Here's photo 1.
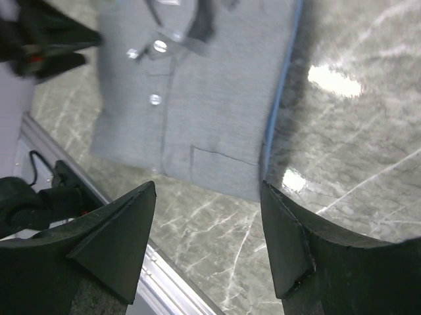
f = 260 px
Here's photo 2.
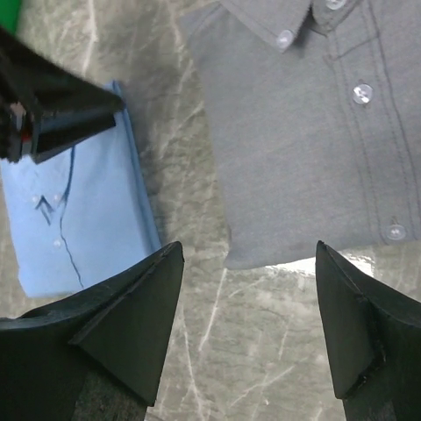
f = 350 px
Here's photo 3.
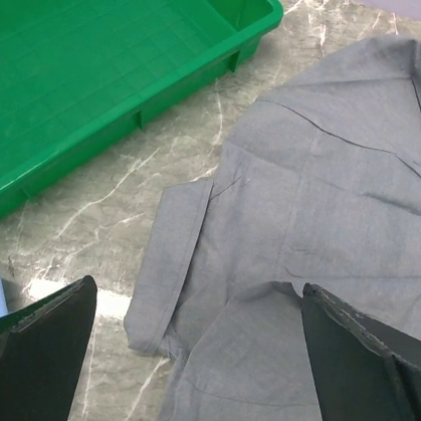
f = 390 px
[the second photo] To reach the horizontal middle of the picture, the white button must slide left.
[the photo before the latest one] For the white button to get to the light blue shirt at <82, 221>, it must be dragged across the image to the left.
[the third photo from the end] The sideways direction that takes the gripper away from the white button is right.
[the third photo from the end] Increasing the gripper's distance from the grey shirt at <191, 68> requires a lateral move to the right.
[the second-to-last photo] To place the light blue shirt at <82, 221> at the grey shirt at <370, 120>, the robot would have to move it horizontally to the right in the image.
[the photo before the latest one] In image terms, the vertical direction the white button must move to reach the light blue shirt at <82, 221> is down.
